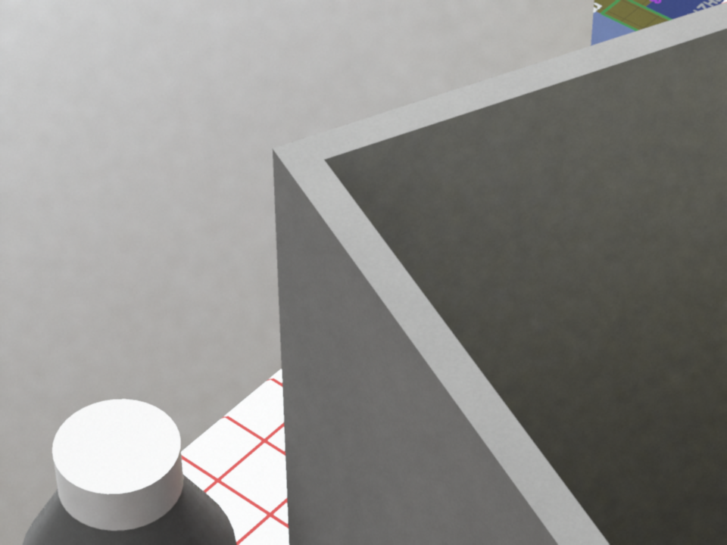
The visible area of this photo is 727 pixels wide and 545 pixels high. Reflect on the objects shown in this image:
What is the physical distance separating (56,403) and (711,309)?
0.653 metres

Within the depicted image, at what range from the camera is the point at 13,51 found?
104.8 centimetres

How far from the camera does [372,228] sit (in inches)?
19.03

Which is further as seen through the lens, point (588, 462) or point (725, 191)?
point (588, 462)

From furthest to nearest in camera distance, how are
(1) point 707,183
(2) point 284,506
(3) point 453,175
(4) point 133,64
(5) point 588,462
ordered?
(4) point 133,64, (2) point 284,506, (5) point 588,462, (1) point 707,183, (3) point 453,175

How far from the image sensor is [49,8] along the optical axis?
1055 mm

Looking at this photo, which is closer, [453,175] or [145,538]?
[453,175]

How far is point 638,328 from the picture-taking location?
23.01 inches

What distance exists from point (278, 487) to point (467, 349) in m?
0.181

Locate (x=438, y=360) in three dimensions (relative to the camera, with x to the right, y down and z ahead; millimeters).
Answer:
(14, 17, 456)

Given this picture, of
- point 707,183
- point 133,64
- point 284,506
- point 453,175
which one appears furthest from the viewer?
point 133,64

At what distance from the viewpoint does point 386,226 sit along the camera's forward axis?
520mm

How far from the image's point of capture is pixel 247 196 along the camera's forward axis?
1.251 meters

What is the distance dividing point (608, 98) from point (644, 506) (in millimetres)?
148

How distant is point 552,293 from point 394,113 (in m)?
0.074

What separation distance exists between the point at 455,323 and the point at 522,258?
0.021 meters

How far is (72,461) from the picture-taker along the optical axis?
0.563 metres

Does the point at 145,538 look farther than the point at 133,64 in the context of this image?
No

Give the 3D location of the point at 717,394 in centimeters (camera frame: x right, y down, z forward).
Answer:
(9.1, 3.1, 61.8)

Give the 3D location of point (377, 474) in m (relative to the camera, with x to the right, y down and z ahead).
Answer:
(0.003, 0.043, 0.506)

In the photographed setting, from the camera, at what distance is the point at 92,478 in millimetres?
559

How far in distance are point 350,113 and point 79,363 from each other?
210 mm

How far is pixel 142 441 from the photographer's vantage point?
22.33 inches
